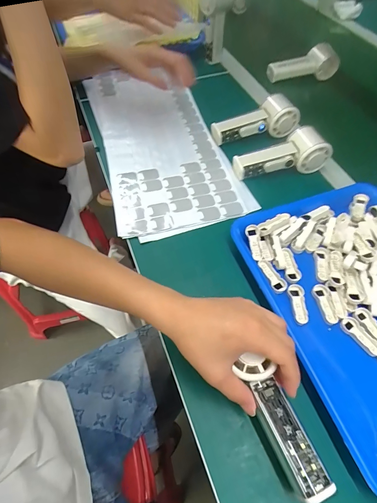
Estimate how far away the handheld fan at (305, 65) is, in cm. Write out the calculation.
Opposite edges: (271, 82), (337, 55)
Physical size ≈ 16.1 cm
Size in the image = √((337 - 271)² + (82 - 55)²) = 71 px
Focal length ≈ 290 px
Depth = focal length × physical size / size in the image = 290 × 16.1 / 71 = 65.8 cm
